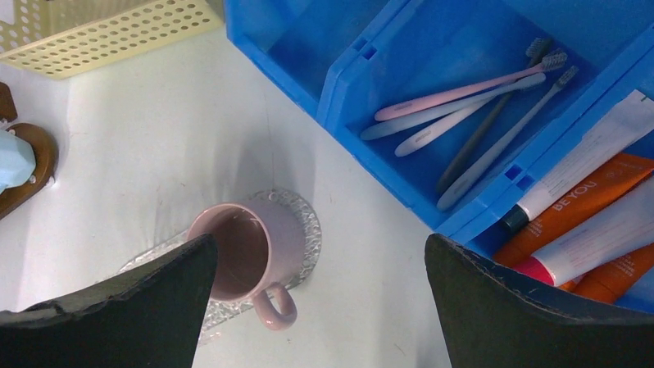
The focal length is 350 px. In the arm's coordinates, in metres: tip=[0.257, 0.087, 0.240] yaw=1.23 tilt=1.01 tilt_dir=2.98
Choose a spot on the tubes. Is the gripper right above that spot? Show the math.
Tubes: pixel (601, 222)
Spot straight below the gripper: (380, 234)
Error right in the picture: about 0.184 m
Error up in the picture: about 0.010 m
Picture right, in the arm's axes = (cos(yaw), sin(yaw)) = (cos(1.23), sin(1.23)) = (0.334, 0.942)
Picture up, in the arm's axes = (-sin(yaw), cos(yaw)) = (-0.942, 0.334)
Move = error right * picture right + error up * picture up = 0.184 * (0.334, 0.942) + 0.010 * (-0.942, 0.334) = (0.052, 0.177) m
New position = tip + move = (0.257, 0.087) + (0.052, 0.177) = (0.309, 0.264) m
Length of the move = sqrt(0.052^2 + 0.177^2) = 0.184 m
Lined up (within 0.02 m)? 0.184 >= 0.02, so no
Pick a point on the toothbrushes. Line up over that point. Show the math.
Toothbrushes: pixel (460, 104)
Spot straight below the gripper: (380, 234)
Error right in the picture: about 0.083 m
Error up in the picture: about 0.129 m
Picture right, in the arm's axes = (cos(yaw), sin(yaw)) = (cos(1.23), sin(1.23)) = (0.334, 0.942)
Picture up, in the arm's axes = (-sin(yaw), cos(yaw)) = (-0.942, 0.334)
Move = error right * picture right + error up * picture up = 0.083 * (0.334, 0.942) + 0.129 * (-0.942, 0.334) = (-0.094, 0.121) m
New position = tip + move = (0.257, 0.087) + (-0.094, 0.121) = (0.163, 0.208) m
Length of the move = sqrt((-0.094)^2 + 0.121^2) = 0.153 m
Lined up to begin with (within 0.02 m)? 0.153 >= 0.02, so no
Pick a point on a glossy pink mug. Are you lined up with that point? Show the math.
Glossy pink mug: pixel (244, 250)
Spot straight below the gripper: (380, 234)
Error right in the picture: about -0.153 m
Error up in the picture: about -0.018 m
Picture right, in the arm's axes = (cos(yaw), sin(yaw)) = (cos(1.23), sin(1.23)) = (0.334, 0.942)
Picture up, in the arm's axes = (-sin(yaw), cos(yaw)) = (-0.942, 0.334)
Move = error right * picture right + error up * picture up = -0.153 * (0.334, 0.942) + (-0.018) * (-0.942, 0.334) = (-0.034, -0.150) m
New position = tip + move = (0.257, 0.087) + (-0.034, -0.150) = (0.223, -0.063) m
Length of the move = sqrt((-0.034)^2 + (-0.150)^2) = 0.154 m
Lined up (within 0.02 m)? 0.154 >= 0.02, so no
